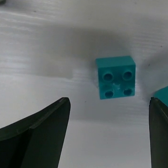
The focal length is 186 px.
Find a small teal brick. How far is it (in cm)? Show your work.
Pixel: (115, 76)
Edges: (115, 57), (119, 97)
Size in pixels = sqrt((119 - 115)**2 + (97 - 57)**2) = 40 px
Physical size ~ 3.5 cm
Depth = focal length * physical size / size in pixels = 186 * 3.5 / 40 = 16.3 cm
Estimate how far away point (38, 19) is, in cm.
14.0
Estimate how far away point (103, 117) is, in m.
0.195
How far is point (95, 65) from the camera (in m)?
0.165
